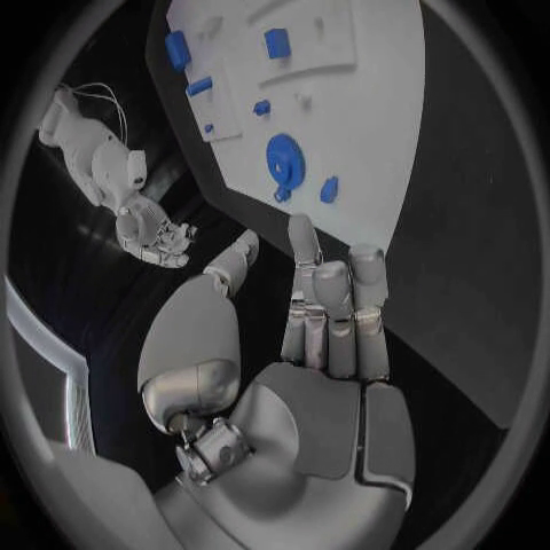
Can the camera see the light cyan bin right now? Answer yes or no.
No.
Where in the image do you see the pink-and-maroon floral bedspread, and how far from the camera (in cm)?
There isn't a pink-and-maroon floral bedspread in this view.
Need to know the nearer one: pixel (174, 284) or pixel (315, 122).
Pixel (315, 122) is in front.
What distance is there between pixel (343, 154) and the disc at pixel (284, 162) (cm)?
I get 7 centimeters.
